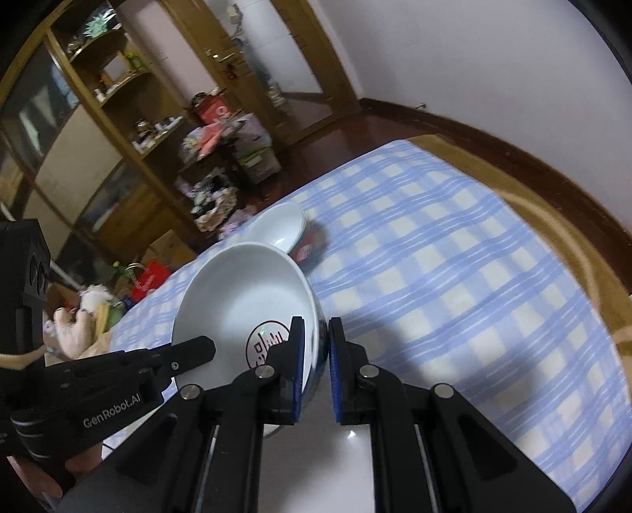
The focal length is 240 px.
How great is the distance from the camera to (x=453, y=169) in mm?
316

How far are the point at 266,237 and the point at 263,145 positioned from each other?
1272 millimetres

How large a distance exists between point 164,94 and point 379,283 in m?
1.577

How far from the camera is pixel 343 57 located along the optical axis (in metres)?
1.429

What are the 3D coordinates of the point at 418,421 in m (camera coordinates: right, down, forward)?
(0.034, 0.053, 0.063)

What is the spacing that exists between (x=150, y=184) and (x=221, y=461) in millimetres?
1463

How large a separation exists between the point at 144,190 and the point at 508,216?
160.4cm

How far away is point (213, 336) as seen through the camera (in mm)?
164

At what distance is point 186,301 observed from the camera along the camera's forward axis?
0.153 m

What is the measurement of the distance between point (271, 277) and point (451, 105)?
1353 millimetres

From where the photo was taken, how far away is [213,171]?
1390mm

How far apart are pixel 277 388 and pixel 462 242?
246 millimetres

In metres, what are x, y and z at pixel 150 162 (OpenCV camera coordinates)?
(-0.925, -0.558, 1.053)

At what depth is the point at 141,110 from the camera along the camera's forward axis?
0.968 m

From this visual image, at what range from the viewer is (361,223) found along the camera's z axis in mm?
313

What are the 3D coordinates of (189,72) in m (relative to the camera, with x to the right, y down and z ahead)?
(-0.896, -1.347, 1.155)

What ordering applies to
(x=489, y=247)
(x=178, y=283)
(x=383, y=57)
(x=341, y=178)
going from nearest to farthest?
1. (x=489, y=247)
2. (x=341, y=178)
3. (x=178, y=283)
4. (x=383, y=57)

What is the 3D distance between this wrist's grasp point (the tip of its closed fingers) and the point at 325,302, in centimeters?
13.8

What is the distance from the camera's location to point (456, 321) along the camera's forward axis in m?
0.190

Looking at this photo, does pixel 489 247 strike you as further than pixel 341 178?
No

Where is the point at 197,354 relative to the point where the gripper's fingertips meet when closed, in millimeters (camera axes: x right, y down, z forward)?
(-82, 27, 15)

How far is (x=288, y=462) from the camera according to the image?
172 millimetres

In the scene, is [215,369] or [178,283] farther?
[178,283]

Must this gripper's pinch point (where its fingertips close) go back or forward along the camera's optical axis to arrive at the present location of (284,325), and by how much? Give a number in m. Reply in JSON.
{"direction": "forward", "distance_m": 0.024}

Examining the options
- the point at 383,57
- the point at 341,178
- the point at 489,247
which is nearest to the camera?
the point at 489,247

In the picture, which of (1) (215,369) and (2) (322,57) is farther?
(2) (322,57)

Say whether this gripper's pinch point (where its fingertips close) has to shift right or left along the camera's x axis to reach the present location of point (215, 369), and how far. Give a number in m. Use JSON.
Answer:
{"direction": "left", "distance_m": 0.075}
